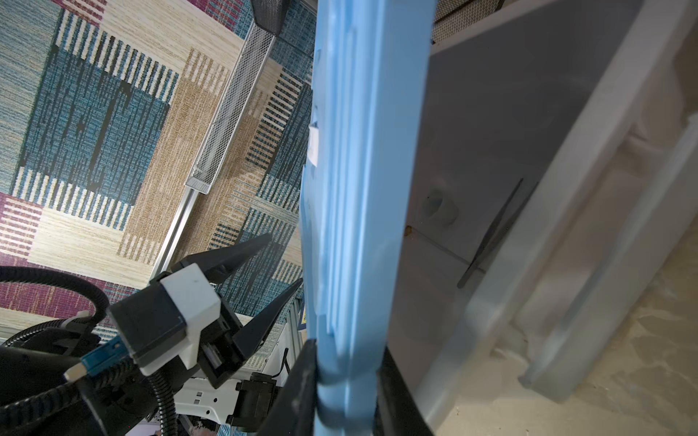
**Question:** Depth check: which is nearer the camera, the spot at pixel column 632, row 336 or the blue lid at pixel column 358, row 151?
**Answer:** the blue lid at pixel column 358, row 151

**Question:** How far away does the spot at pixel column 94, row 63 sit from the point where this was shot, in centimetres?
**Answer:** Approximately 52.9 centimetres.

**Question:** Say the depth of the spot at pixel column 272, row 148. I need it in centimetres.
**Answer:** Somewhere near 68.1 centimetres.

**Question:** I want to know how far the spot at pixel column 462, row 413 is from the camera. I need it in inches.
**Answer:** 10.0 inches.

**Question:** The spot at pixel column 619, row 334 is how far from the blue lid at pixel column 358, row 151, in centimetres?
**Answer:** Roughly 25.3 centimetres in a straight line.

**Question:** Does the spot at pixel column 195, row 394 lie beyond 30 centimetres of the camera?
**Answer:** yes

